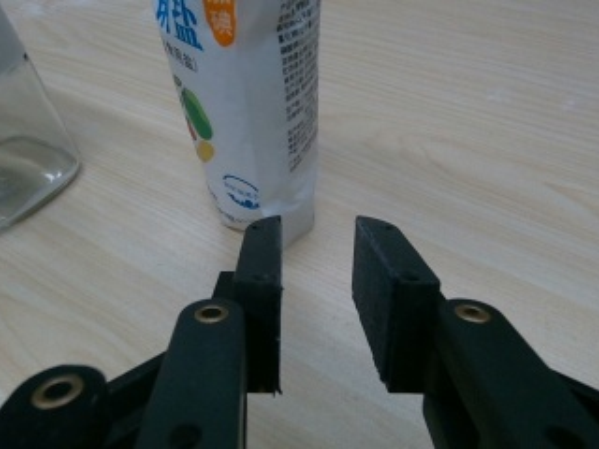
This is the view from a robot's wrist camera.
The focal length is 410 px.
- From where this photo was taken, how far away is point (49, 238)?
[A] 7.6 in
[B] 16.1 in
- [A] 7.6 in
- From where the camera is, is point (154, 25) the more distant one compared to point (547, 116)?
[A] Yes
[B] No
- [A] Yes
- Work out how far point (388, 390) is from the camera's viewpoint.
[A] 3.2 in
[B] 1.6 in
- [A] 3.2 in
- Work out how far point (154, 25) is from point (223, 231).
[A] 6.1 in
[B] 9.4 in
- [B] 9.4 in
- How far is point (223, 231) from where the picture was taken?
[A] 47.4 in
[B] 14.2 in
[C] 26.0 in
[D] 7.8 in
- [D] 7.8 in
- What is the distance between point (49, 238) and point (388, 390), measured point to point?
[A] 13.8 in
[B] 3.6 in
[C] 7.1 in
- [C] 7.1 in
